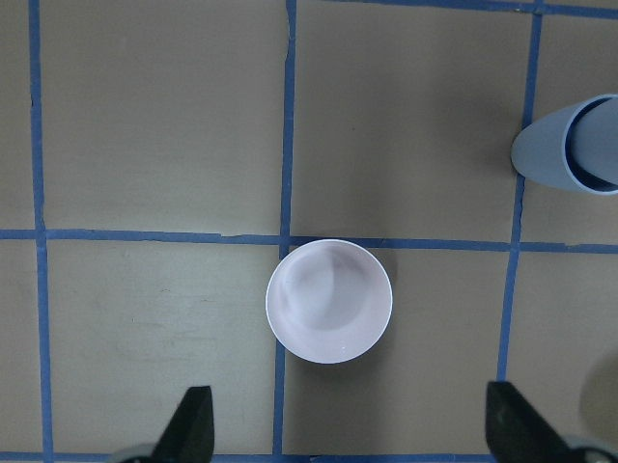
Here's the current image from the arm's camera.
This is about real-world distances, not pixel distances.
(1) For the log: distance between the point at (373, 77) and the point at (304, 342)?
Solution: 27.0 centimeters
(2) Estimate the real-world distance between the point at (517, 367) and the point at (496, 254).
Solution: 12.9 centimeters
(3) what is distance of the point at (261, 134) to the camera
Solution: 44.2 centimeters
